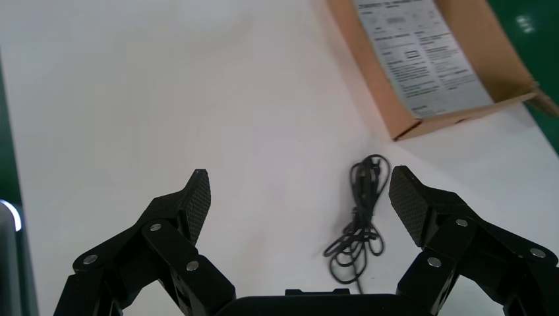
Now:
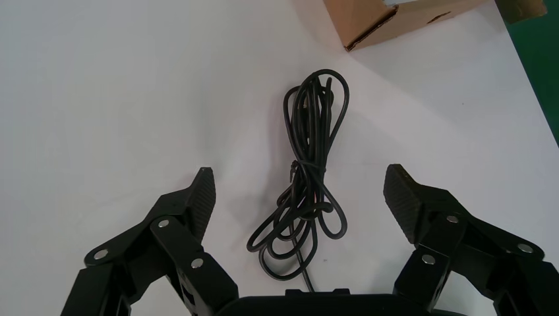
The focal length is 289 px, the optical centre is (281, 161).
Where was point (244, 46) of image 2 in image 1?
[328, 139]
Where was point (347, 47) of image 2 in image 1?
[393, 139]
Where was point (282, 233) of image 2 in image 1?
[344, 250]
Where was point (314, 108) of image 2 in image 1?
[367, 176]
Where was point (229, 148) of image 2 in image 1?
[316, 196]
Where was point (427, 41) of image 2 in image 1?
[458, 134]
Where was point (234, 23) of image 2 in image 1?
[323, 126]
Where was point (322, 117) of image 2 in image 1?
[373, 181]
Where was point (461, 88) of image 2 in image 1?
[489, 168]
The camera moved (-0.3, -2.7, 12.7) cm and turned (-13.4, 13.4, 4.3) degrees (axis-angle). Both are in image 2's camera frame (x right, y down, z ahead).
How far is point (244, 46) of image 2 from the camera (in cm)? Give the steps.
In image 1: (328, 139)
Lens distortion: small
Corrected for the turn = (328, 139) rotated by (13.4, -13.4, -4.3) degrees = (256, 68)
Disparity in y = 68 - 46 = 22 px
Pixels from centre = 68 - 161 = -93 px
Depth = (focal length * move down - pixels from centre * move ahead) / disparity = (289 * (-2.7) - (-93) * 12.7) / 22 = (-780.3 - (-1181.1)) / 22 = 400.8 / 22 = 18.2 cm
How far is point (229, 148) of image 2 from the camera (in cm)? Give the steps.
In image 1: (316, 196)
Lens distortion: small
Corrected for the turn = (316, 196) rotated by (13.4, -13.4, -4.3) degrees = (248, 128)
Disparity in y = 128 - 148 = -20 px
Pixels from centre = 128 - 161 = -33 px
Depth = (focal length * move down - pixels from centre * move ahead) / disparity = (289 * (-2.7) - (-33) * 12.7) / (-20) = (-780.3 - (-419.1)) / (-20) = -361.2 / (-20) = 18.1 cm
